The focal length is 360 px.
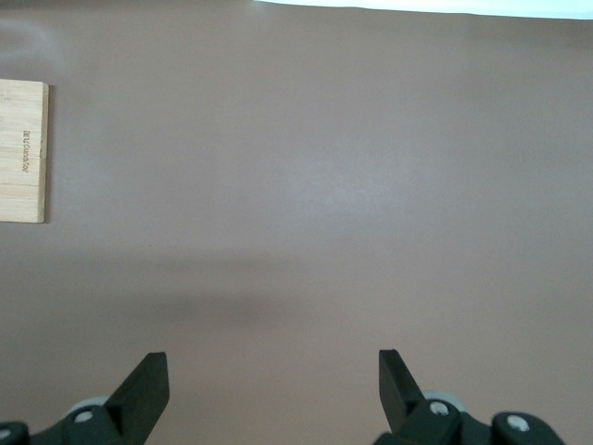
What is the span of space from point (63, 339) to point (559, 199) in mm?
915

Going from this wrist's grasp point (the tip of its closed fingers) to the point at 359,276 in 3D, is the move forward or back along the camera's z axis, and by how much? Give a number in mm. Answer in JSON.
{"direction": "forward", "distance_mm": 469}

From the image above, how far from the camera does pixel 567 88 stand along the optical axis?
0.626 meters

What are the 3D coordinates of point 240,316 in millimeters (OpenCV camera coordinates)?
(-103, 163, 632)

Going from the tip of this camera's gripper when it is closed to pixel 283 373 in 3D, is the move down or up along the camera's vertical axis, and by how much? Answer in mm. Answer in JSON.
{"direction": "down", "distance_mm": 206}

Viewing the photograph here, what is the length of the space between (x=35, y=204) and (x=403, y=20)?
0.707 meters

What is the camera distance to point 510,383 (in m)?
0.642

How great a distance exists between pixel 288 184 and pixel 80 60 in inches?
16.52

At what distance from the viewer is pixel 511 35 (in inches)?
24.50

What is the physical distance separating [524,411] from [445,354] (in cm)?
18.1

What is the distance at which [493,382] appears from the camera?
0.642m

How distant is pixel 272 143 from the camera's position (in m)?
0.623

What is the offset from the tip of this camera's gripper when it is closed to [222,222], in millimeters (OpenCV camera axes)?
(-122, -61, 463)

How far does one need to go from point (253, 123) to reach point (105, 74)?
0.887 feet

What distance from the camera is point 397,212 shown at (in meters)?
0.630

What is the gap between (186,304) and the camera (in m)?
0.631

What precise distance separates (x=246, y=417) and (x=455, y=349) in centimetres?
39.4

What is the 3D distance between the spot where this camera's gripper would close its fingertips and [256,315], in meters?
0.484

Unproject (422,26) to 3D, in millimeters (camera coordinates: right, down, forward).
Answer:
(215, -344, 620)

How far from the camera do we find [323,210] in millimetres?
628

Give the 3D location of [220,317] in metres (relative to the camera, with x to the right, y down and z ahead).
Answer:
(-0.137, 0.165, 0.632)

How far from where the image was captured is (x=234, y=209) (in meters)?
0.626
